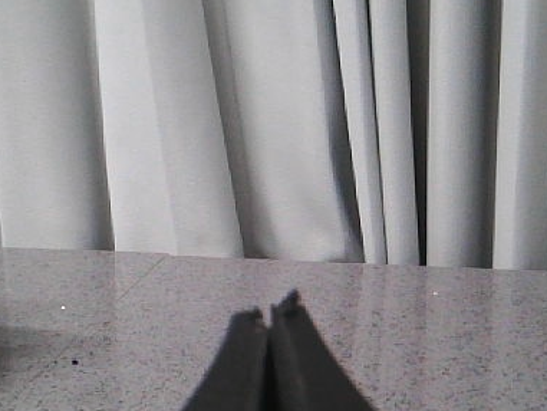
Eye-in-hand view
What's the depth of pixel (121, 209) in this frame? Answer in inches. 27.1
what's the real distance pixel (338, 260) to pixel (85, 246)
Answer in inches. 10.0
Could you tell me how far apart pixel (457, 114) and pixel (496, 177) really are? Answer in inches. 2.8
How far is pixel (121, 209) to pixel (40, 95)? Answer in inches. 5.2
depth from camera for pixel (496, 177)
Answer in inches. 25.4
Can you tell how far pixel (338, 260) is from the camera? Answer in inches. 27.2
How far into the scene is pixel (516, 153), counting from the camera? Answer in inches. 24.1
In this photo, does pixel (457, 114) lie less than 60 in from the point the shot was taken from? Yes
